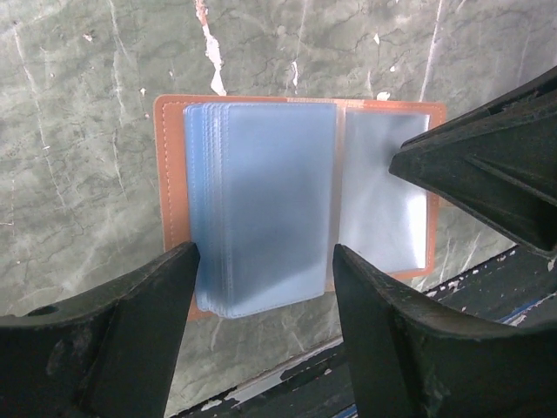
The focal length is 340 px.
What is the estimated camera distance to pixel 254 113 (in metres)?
0.136

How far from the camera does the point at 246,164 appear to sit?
14.1 cm

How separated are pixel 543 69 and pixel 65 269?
0.299 metres

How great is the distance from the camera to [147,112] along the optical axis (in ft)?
0.454

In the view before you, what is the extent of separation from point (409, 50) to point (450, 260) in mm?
142

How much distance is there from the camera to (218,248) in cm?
14.9

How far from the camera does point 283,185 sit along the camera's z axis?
15.1cm

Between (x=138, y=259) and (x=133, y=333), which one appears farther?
(x=138, y=259)

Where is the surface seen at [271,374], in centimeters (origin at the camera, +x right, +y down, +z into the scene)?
(-0.4, 9.6, 20.1)

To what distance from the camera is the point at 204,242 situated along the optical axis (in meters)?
0.150

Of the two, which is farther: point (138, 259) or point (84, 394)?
point (138, 259)

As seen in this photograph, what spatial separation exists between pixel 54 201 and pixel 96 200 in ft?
0.049

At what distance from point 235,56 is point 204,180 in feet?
0.182

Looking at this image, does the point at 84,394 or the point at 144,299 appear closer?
the point at 84,394

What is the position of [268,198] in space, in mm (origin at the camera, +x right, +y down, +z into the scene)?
(-4, -6, 150)

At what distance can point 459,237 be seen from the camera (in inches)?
9.14

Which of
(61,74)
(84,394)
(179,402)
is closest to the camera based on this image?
(84,394)

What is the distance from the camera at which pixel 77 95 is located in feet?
0.418

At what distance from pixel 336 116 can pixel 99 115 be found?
9.9 centimetres

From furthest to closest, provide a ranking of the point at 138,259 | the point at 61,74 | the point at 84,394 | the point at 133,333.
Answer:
the point at 138,259
the point at 61,74
the point at 133,333
the point at 84,394

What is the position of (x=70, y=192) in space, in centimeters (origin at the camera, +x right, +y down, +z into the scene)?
(-8.3, -0.7, 13.5)

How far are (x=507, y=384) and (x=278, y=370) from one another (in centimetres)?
17.6

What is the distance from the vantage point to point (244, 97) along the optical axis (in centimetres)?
15.1
